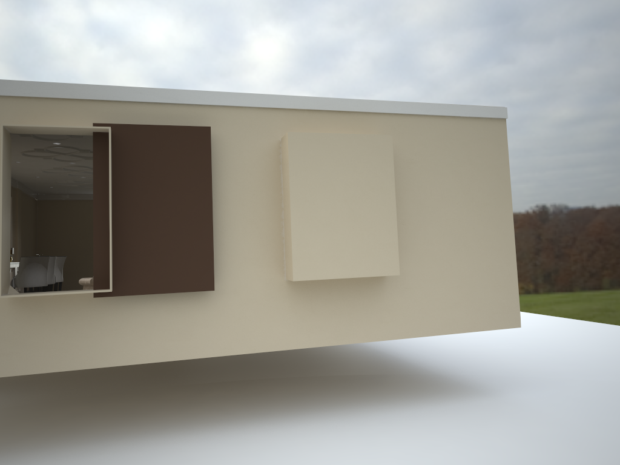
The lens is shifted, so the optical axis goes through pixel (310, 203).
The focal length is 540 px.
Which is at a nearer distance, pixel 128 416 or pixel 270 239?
pixel 270 239

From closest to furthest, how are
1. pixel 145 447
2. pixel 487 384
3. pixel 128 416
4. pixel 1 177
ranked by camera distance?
pixel 1 177 < pixel 145 447 < pixel 128 416 < pixel 487 384

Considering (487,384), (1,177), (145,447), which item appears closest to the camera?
(1,177)

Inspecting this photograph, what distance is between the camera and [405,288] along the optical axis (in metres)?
5.41

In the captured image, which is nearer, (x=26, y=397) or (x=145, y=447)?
(x=145, y=447)

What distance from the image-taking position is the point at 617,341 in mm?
8571

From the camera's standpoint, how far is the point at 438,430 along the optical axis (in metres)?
4.74

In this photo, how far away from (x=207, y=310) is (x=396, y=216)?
6.86 ft

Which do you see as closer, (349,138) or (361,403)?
(349,138)

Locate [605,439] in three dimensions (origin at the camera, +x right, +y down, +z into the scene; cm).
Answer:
(240, 192, 437)

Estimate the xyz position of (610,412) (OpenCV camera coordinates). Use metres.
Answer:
(2.83, 1.97, 5.05)

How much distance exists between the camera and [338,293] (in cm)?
520

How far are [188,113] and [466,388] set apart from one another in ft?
14.1

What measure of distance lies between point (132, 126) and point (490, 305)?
4.00 meters

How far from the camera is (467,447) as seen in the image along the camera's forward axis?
14.2 ft

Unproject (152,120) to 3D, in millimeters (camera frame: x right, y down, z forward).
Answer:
(-1419, -755, 4842)

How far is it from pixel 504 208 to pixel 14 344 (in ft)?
16.0

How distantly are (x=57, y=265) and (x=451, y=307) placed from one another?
6215 mm

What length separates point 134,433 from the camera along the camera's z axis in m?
4.99

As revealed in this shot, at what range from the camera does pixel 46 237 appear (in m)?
12.2

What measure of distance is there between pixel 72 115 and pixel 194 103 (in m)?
1.04

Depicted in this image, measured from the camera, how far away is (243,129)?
5076mm

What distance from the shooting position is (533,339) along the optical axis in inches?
353
